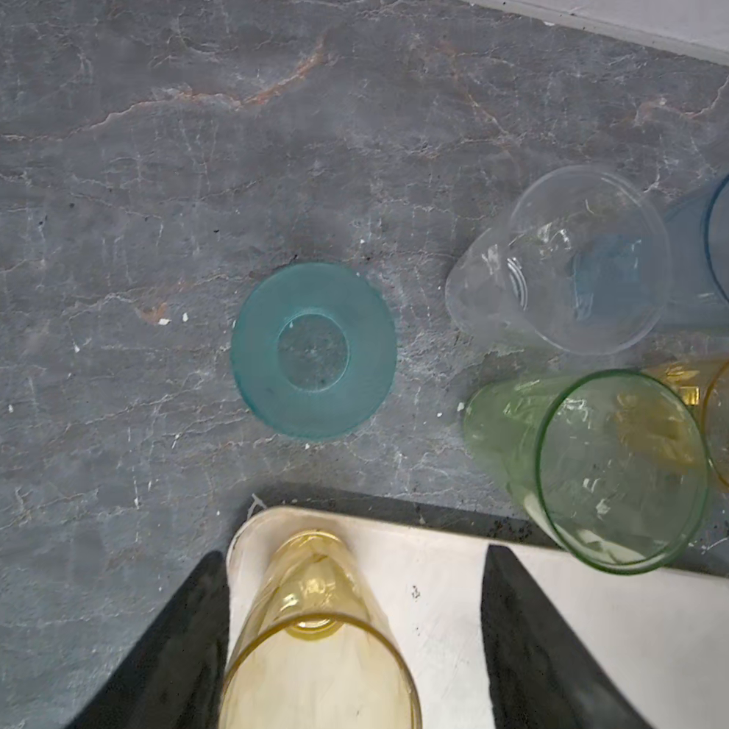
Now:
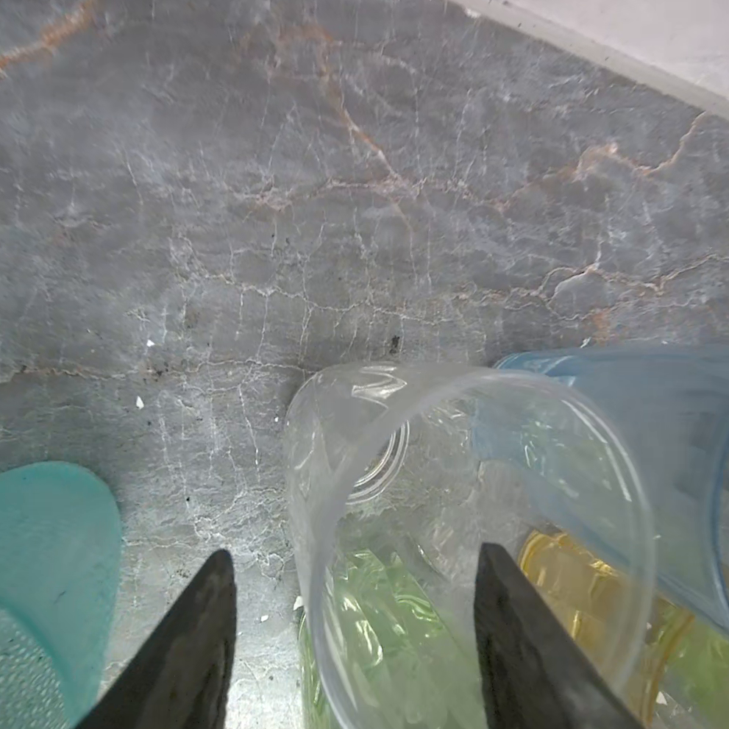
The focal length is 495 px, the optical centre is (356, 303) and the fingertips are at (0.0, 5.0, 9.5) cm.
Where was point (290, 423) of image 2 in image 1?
[447, 290]
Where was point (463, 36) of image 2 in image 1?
[544, 39]
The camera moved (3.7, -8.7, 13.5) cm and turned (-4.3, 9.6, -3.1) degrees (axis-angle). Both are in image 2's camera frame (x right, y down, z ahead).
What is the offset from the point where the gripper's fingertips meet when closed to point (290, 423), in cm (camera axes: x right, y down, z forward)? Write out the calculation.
Match in image 1: (447, 290)
Lens distortion: small
With the camera's turn undone = (447, 290) rotated by (4.3, -9.6, 3.1) degrees = (365, 256)
Shift in y = 256 - 423 = -167 px
Pixels from centre = 256 - 303 = -47 px
Depth = (focal length * move down - pixels from centre * move ahead) / shift = (495 * (-8.7) - (-47) * 13.5) / (-167) = (-4306.5 - (-634.5)) / (-167) = -3672 / (-167) = 22.0 cm
Right of the camera ~ -2.9 cm
Down from the camera ~ 5.0 cm
From the fingertips = (right, down, depth) - fingertips = (-2.9, 5.0, 22.0) - (0.0, 5.0, 9.5) = (-2.9, 0.0, 12.5) cm
Between the fingers? no
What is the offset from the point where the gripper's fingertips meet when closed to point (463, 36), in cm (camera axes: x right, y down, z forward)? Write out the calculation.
Match in image 1: (544, 39)
Lens distortion: small, but non-square pixels can throw off triangulation
Estimated depth ~ 26.1 cm
Right of the camera ~ 5.6 cm
Down from the camera ~ -13.2 cm
From the fingertips = (right, down, depth) - fingertips = (5.6, -13.2, 26.1) - (0.0, 5.0, 9.5) = (5.6, -18.2, 16.6) cm
Between the fingers? no
